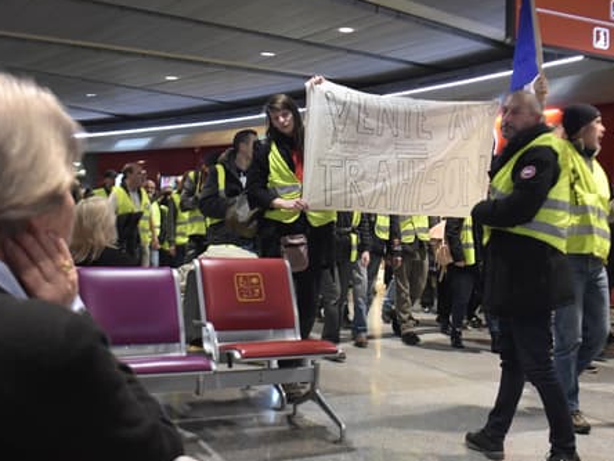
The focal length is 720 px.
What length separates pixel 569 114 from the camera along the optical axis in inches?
161

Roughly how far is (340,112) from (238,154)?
1426mm

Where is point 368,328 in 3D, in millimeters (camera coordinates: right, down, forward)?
(680, 1077, 7981)

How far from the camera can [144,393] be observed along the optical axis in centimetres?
102

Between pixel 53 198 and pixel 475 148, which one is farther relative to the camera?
pixel 475 148

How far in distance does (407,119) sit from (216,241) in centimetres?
186

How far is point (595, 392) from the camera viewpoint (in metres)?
4.93

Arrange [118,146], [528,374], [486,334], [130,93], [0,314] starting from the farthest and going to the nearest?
1. [118,146]
2. [130,93]
3. [486,334]
4. [528,374]
5. [0,314]

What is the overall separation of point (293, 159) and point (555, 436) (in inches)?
87.5

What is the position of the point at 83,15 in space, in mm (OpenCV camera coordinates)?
(-2777, -2672, 9051)

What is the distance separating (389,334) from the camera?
7578mm

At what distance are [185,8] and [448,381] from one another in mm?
5639

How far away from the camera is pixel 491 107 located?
4.31 metres

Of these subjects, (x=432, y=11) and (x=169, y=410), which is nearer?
(x=169, y=410)

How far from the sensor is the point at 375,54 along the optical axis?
10844 mm

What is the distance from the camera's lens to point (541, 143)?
10.5ft

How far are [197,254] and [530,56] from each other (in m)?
4.04

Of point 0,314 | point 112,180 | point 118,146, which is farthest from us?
point 118,146

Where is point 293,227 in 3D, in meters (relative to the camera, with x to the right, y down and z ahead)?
(-0.08, -0.02, 4.55)

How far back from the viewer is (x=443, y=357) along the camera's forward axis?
20.2ft

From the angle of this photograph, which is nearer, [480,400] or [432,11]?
[480,400]

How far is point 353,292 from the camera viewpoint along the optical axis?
6.90m

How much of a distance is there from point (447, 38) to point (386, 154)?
6076 millimetres
